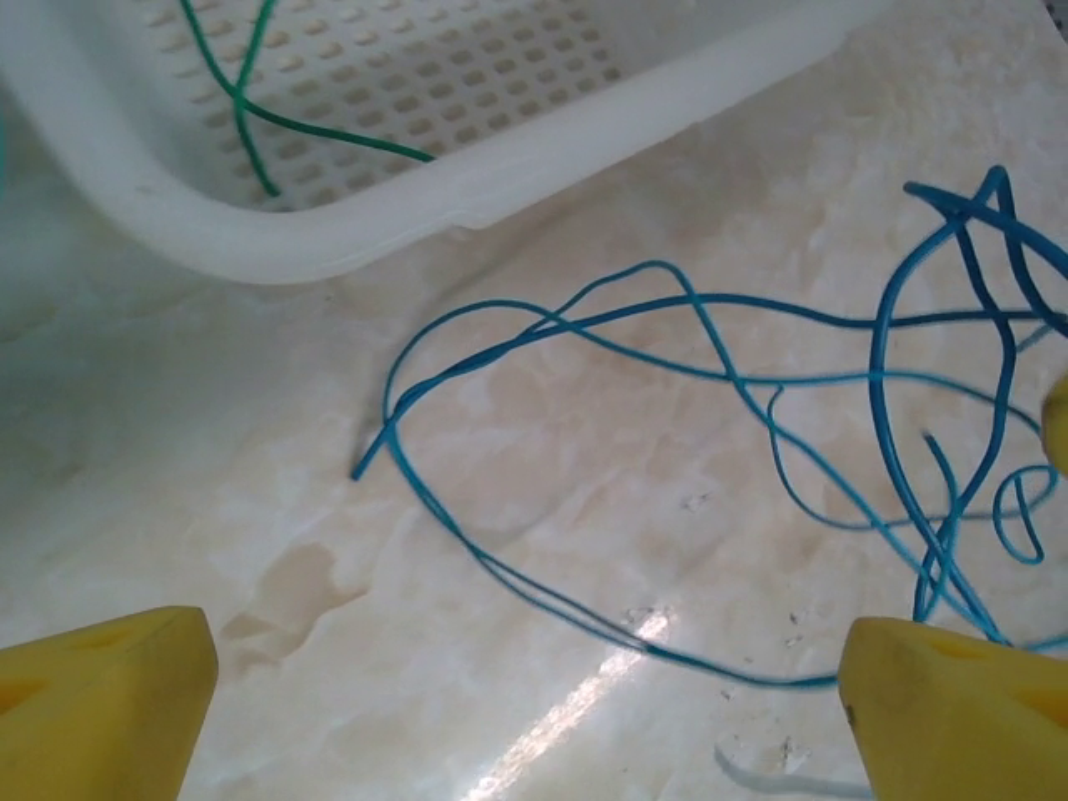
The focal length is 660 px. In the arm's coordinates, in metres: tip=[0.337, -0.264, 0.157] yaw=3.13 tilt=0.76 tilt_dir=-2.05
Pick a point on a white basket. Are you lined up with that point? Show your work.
White basket: at (531, 92)
Going straight down, the gripper lands at: (362, 587)
Offset right in the picture ≈ 0.055 m
Offset up in the picture ≈ 0.195 m
Picture right, in the arm's axes = (cos(yaw), sin(yaw)) = (cos(3.13), sin(3.13)) = (-1.000, 0.012)
Picture up, in the arm's axes = (-sin(yaw), cos(yaw)) = (-0.012, -1.000)
Move = offset right × picture right + offset up × picture up = 0.055 × (-1.000, 0.012) + 0.195 × (-0.012, -1.000) = (-0.057, -0.194) m
Target = tip + move = (0.337, -0.264) + (-0.057, -0.194) = (0.280, -0.458) m
Length of the move = √((-0.057)² + (-0.194)²) = 0.202 m
Lined up (within 0.02 m)? 0.202 ≥ 0.02, so no
